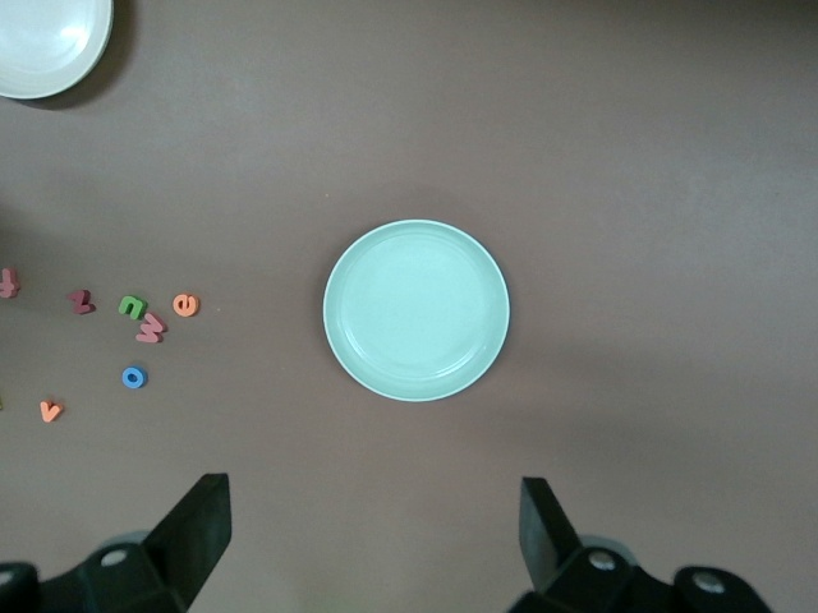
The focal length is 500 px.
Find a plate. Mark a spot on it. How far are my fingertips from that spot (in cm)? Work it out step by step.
Where the fingertips would meet: pixel (379, 488), depth ≈ 16.4 cm
Plate: pixel (416, 299), depth ≈ 54.6 cm
Forward = object depth − fingertip depth = 54.6 − 16.4 = 38.2 cm
Right of the fingertips ≈ 1.5 cm
Down from the fingertips ≈ -7.0 cm
Distance = √(forward² + right² + down²) = √(38.2² + 1.5² + (-7.0)²) = 38.9 cm
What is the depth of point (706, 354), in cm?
55.7
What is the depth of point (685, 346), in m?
0.556
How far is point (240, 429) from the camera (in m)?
0.590
